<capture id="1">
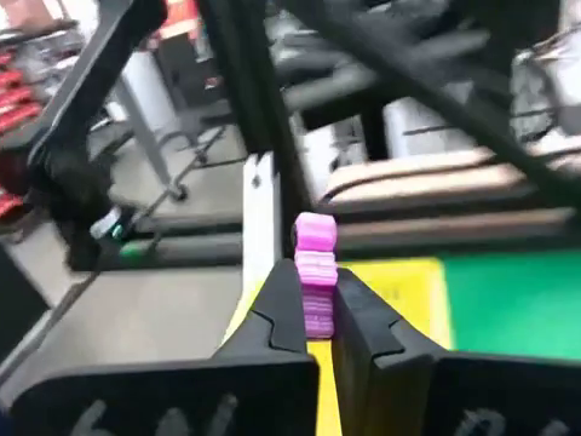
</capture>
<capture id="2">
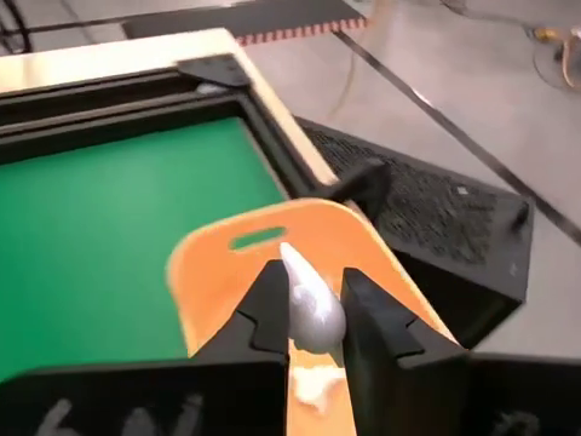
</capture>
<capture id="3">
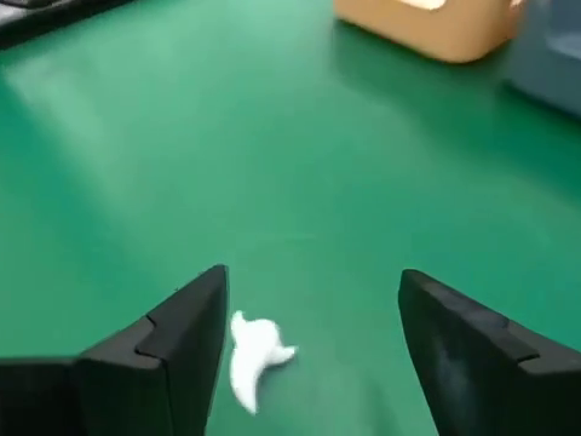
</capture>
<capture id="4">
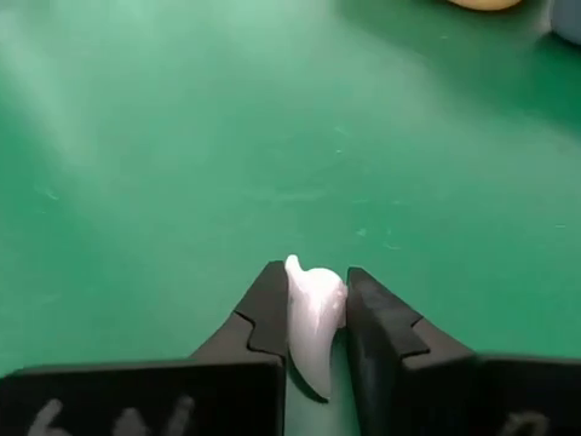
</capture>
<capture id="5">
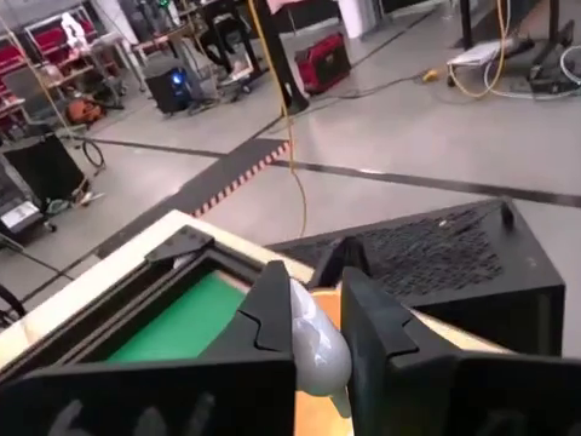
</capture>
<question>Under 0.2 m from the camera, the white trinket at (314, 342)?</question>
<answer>yes</answer>
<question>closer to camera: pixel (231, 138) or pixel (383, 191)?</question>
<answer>pixel (383, 191)</answer>
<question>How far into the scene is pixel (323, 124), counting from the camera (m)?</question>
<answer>2.88 m</answer>
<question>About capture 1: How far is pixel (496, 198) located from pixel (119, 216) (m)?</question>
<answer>0.36 m</answer>
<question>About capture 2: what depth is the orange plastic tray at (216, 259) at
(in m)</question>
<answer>0.21 m</answer>
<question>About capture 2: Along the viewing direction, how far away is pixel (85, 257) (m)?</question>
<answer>0.25 m</answer>
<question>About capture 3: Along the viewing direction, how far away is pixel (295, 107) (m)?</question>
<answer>0.27 m</answer>
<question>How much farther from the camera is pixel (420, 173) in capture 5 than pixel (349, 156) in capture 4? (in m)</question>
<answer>1.76 m</answer>
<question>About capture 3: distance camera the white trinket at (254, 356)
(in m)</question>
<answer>0.16 m</answer>
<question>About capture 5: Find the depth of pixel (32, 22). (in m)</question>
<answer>4.05 m</answer>
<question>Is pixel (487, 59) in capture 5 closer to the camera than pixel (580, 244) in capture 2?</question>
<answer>no</answer>
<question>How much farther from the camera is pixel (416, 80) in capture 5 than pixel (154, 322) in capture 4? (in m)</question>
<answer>2.80 m</answer>
